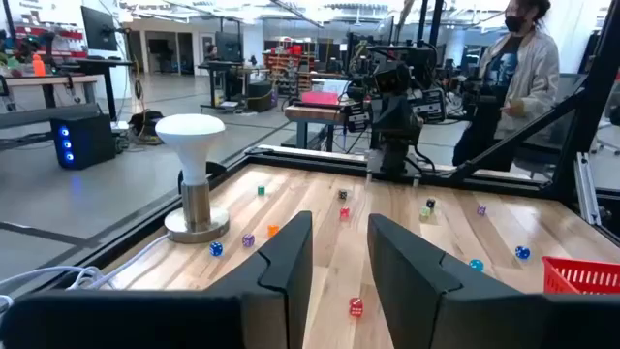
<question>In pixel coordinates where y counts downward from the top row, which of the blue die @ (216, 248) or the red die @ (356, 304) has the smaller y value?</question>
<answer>The blue die</answer>
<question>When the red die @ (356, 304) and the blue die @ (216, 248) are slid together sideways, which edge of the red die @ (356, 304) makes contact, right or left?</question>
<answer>Left</answer>
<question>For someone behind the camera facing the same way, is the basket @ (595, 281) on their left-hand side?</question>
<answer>No</answer>
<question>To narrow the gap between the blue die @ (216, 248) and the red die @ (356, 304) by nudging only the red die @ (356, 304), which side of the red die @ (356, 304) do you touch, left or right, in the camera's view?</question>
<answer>Right</answer>
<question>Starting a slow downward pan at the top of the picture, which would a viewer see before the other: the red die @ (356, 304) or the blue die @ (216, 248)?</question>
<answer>The blue die</answer>
